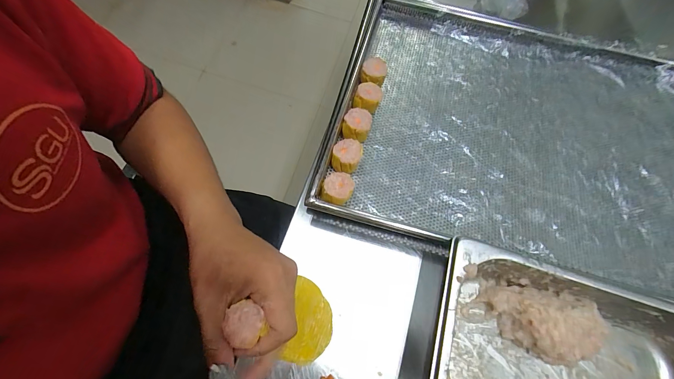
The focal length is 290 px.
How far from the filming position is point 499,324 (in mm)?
349

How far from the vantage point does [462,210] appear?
37.4cm

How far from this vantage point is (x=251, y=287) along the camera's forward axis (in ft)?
0.711

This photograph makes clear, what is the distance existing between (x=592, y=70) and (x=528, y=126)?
178 millimetres

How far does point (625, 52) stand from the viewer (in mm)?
478

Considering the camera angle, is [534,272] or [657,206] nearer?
[534,272]

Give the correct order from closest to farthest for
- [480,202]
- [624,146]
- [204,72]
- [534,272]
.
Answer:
[534,272] < [480,202] < [624,146] < [204,72]

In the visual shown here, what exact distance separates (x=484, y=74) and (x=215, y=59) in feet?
4.210

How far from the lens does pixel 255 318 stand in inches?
8.29

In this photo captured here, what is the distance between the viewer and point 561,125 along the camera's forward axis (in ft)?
1.463

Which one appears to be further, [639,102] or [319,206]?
[639,102]

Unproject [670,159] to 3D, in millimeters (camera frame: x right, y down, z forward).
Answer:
(501, -45, 437)

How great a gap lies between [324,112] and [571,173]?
1.128m

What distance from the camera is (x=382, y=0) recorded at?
51.1 centimetres

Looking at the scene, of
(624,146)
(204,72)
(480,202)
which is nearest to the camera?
(480,202)

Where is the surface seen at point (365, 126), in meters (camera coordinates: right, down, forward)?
(0.037, -0.081, 0.378)

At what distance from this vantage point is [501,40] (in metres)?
0.499

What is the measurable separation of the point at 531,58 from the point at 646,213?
288 mm

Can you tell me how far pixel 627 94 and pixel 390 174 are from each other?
432mm

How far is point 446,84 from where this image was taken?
0.468 meters

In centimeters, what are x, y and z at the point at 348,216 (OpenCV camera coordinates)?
(1.3, 3.1, 33.7)

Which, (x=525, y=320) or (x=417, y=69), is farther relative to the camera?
(x=417, y=69)

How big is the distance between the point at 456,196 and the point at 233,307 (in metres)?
0.298
